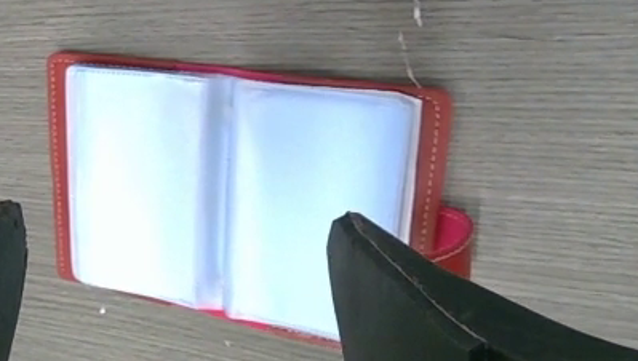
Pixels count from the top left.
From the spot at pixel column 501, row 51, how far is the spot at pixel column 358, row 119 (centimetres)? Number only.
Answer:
5
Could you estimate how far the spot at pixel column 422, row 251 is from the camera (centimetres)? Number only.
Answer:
25
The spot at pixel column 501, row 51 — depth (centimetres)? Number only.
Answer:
24
